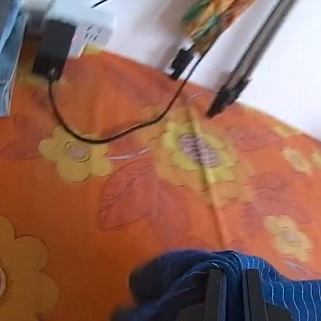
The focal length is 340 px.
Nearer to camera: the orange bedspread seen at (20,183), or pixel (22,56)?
The orange bedspread seen at (20,183).
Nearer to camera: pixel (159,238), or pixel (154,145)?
Pixel (159,238).
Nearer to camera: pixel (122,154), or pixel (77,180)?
Pixel (77,180).
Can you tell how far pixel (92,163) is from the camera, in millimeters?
~319 mm.
